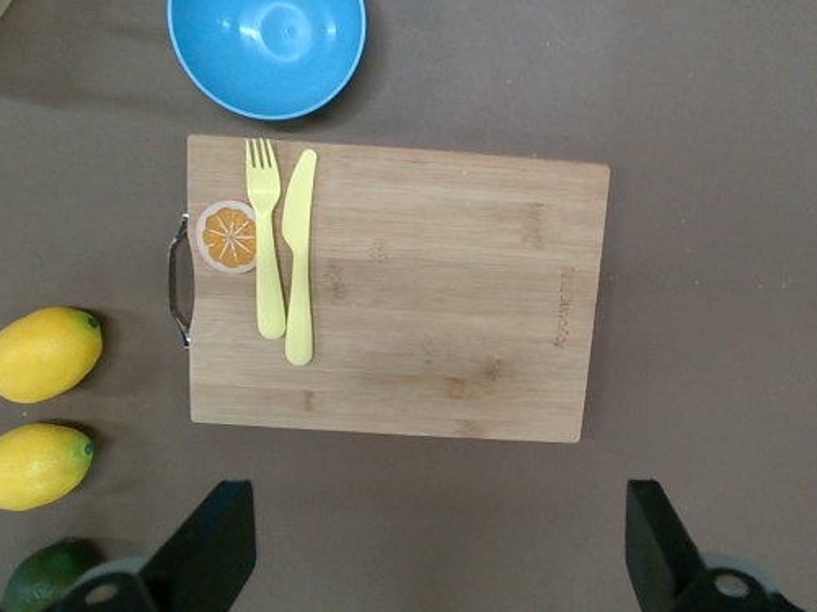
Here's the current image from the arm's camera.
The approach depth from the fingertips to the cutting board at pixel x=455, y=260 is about 34.7 centimetres.
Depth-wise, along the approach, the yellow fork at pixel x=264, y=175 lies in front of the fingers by 32.9 centimetres.
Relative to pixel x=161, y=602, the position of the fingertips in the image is higher.
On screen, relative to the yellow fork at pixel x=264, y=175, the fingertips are lower.
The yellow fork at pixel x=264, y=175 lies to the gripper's left.
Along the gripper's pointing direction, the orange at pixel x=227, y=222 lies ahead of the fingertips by 33.1 centimetres.
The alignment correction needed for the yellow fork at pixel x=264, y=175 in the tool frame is 15.6 centimetres left and 9.5 centimetres up.
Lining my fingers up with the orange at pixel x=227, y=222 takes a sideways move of 18.7 centimetres left.
